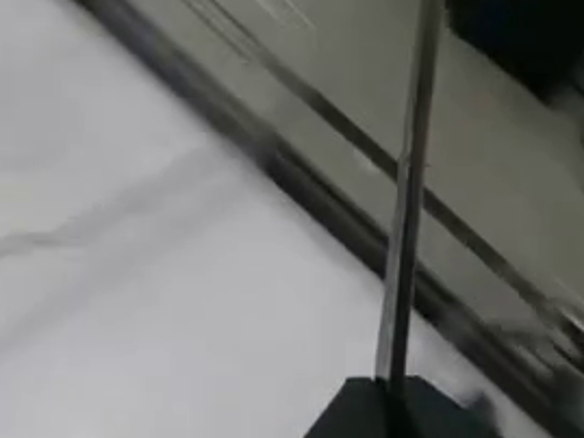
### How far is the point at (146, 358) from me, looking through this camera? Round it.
roughly 36 cm

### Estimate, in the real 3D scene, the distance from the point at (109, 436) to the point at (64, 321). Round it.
roughly 6 cm

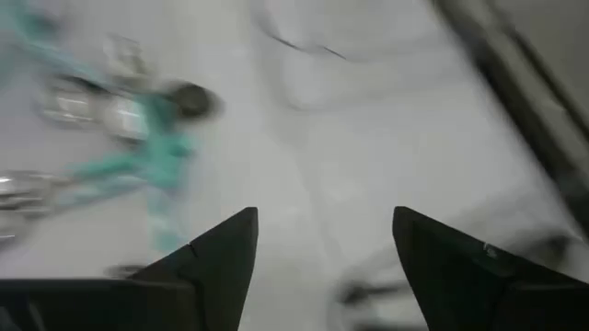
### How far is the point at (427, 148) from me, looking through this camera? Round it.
roughly 31 cm

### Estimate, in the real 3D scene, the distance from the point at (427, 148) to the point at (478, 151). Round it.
roughly 5 cm

